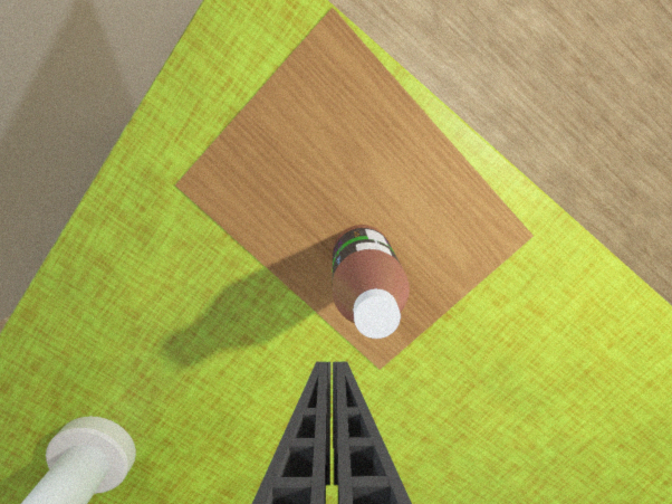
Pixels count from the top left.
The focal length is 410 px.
Operator: Which way is the bottle from the gripper, left or right?
Robot: right
Operator: The point at <424, 405>: lateral and vertical shift needed to align the TCP? No need to be exact. Write numbers in words.
Robot: eleven centimetres right and twenty-two centimetres down
Operator: how do i move the hand so it points straight at the point at <173, 439>, left/right and up/down
No need to be exact. Write numbers in words.
Robot: nineteen centimetres left and twenty-six centimetres down
Operator: The bottle: how far in front of the fingers, along the direction the hand points? No need to be exact. Write numbers in words.
Robot: fourteen centimetres
Operator: The point at <607, 300>: how far in front of the fingers, along the direction the hand points? No need to be exact. Write numbers in words.
Robot: twenty-seven centimetres
Operator: how much further does the gripper need to advance to be level with the point at <173, 439>
No need to be exact. Write numbers in words.
Robot: twenty-seven centimetres
